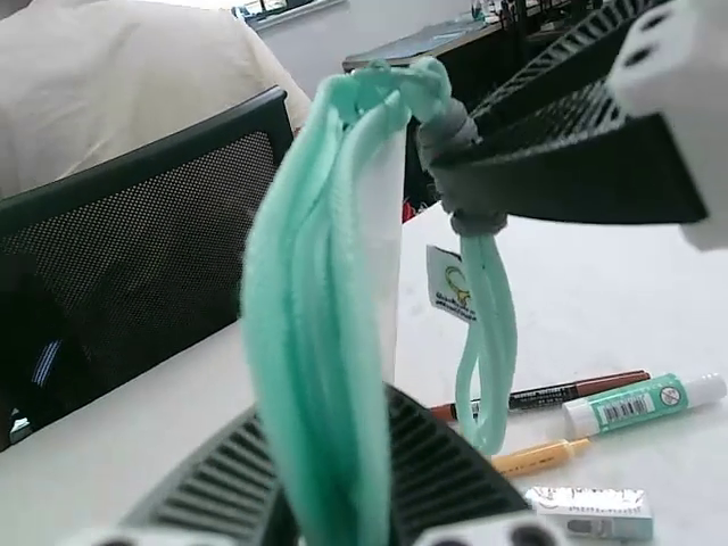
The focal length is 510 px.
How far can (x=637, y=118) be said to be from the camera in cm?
8.5

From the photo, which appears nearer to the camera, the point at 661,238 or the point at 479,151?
the point at 479,151

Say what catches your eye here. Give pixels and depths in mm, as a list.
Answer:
- brown pen (546, 396): 302 mm
- yellow pencil (543, 458): 268 mm
- green label (639, 403): 269 mm
- eraser (592, 507): 233 mm

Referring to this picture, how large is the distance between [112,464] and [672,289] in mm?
418

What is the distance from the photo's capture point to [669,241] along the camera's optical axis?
0.401m

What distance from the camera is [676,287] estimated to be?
354 millimetres

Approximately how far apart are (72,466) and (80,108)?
0.444 meters

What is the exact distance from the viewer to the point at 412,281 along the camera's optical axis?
0.477 m

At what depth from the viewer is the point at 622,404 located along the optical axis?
271mm

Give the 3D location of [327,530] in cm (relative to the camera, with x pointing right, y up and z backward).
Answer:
(-0.6, -4.4, -8.8)

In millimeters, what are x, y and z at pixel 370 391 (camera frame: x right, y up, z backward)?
(1, -21, -90)

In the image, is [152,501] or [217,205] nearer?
[152,501]

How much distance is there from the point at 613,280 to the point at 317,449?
353 mm

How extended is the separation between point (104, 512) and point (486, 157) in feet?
1.139

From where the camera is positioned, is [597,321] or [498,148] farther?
[597,321]

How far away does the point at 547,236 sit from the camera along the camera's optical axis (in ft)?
1.545

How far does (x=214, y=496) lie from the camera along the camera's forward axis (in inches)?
3.37

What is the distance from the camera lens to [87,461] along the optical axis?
1.294 ft
